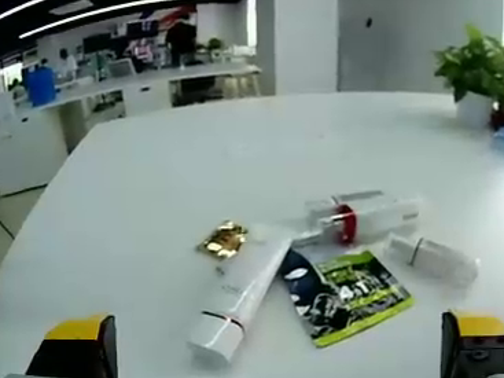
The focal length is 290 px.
Between the small white tube at <231, 308> and the potted plant at <481, 72>, the greater distance from the camera belongs to the potted plant.
A gripper closing on the small white tube at <231, 308> needs an opening of about 4.5 cm.
Along the camera's viewing axis, the gold wrapper at <224, 241> is 36.9 cm out.
